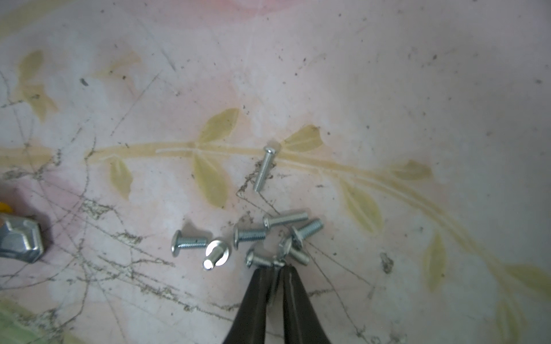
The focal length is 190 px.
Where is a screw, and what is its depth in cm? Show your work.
Location: (270, 151)
Edge pixels: (259, 192), (271, 147)
Span in the image = √((271 − 259)² + (192 − 147)²) = 47 px
Physical span ≈ 2.3 cm
Depth = focal length × physical span / span in the image = 190 × 2.3 / 47 = 9.3 cm
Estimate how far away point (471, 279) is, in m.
0.095
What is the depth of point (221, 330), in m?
0.099
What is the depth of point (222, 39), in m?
0.106
